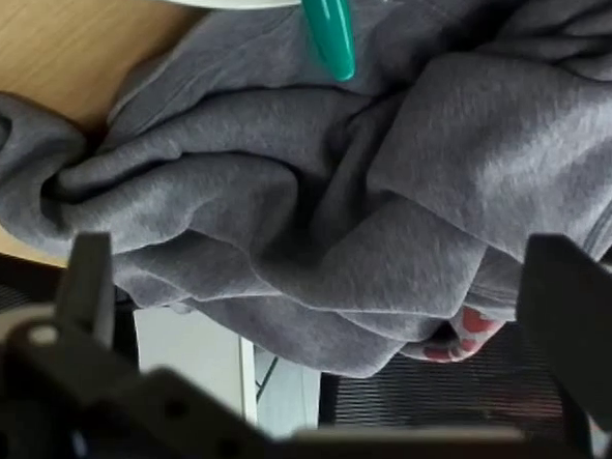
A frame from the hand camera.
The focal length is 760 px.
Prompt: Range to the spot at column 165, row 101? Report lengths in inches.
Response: 15 inches

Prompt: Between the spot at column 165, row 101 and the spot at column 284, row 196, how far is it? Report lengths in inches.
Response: 3 inches

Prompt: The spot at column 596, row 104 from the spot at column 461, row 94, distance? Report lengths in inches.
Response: 2 inches

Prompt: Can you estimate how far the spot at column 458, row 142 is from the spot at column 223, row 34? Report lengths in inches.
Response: 4 inches

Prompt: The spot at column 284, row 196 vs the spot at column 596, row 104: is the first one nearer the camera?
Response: no

